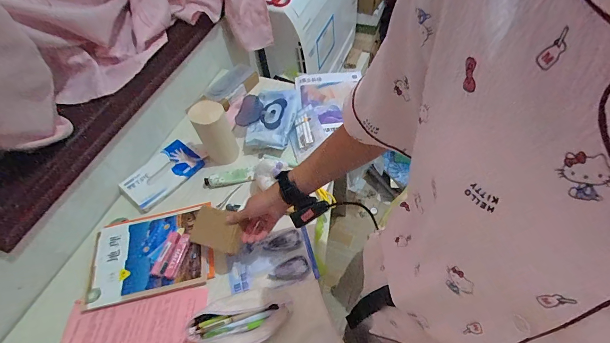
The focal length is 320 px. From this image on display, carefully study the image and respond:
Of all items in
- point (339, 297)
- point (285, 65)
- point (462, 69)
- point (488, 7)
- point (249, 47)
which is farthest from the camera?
point (339, 297)

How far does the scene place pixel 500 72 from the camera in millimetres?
183

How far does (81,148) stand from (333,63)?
1206mm

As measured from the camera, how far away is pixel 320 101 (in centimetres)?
92.2

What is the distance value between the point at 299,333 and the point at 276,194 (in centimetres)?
27.3

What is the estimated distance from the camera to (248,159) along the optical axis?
0.843 meters

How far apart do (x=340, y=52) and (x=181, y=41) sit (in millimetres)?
959

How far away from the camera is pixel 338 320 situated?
4.099ft

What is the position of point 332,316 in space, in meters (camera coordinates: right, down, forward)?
(0.115, 0.588, 1.264)

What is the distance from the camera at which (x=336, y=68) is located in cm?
165.0

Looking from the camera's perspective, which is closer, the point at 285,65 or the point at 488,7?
the point at 488,7

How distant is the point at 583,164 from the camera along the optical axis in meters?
0.161

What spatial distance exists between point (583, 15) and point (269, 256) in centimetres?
63.6

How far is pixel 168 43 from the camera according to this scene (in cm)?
80.4

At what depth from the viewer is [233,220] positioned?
627 mm

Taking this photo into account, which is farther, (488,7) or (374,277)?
(374,277)

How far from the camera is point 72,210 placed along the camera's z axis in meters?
0.702

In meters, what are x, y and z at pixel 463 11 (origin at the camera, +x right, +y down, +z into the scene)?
(0.099, -0.099, 0.196)

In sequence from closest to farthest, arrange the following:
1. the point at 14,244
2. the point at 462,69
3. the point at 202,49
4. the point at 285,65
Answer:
the point at 462,69, the point at 14,244, the point at 202,49, the point at 285,65

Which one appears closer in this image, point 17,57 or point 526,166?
point 526,166

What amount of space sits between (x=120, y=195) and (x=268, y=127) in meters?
0.408

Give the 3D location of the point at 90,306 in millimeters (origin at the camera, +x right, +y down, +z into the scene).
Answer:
(-439, 277, 653)

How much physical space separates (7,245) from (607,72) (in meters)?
0.856
